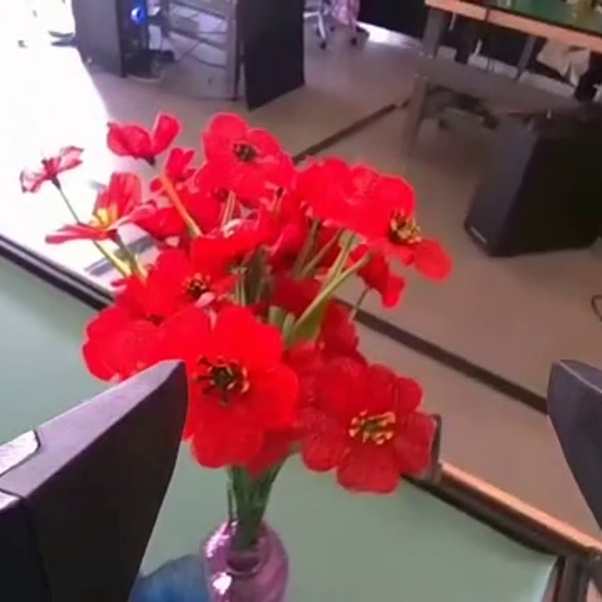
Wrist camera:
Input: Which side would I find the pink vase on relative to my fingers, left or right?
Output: Left
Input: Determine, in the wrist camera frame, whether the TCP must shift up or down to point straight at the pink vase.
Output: Down
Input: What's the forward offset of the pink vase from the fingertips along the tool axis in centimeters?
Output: Roughly 14.9 centimeters
